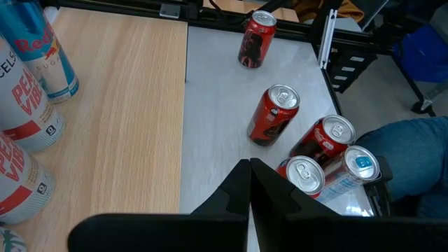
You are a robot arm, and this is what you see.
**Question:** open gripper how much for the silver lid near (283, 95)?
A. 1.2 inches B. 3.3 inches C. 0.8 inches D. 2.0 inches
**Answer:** D

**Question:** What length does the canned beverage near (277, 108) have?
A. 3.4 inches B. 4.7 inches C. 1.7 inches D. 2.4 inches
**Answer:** B

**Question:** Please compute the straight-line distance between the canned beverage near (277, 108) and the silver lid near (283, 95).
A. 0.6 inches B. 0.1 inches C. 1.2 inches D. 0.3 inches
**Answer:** C

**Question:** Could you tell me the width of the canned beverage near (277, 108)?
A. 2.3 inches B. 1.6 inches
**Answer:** A

